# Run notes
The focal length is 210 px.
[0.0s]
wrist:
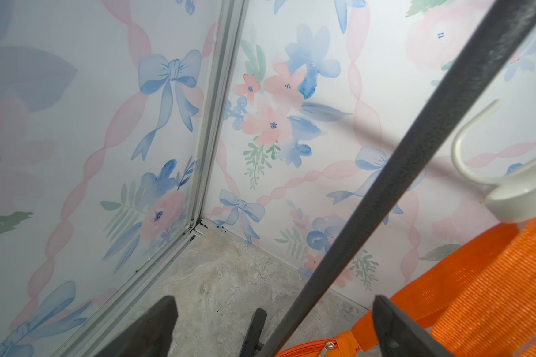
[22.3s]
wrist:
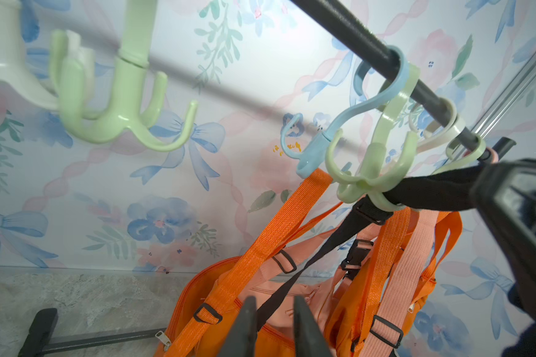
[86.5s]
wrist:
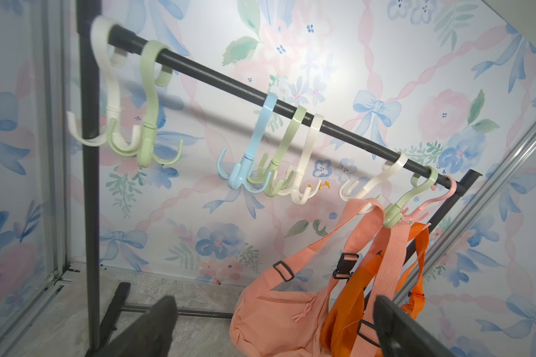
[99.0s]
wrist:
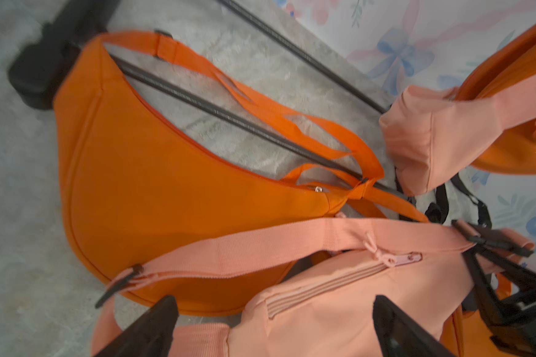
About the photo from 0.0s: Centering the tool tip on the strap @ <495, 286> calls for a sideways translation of 5.3 in to the right.
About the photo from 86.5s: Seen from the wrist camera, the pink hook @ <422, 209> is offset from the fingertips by 11.8 in to the right.
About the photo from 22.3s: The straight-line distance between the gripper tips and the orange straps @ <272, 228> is 5.3 in.
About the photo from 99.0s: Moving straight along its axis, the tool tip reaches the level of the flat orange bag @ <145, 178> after 4.6 in.
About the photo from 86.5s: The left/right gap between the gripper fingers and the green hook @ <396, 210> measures 9.2 in to the right.
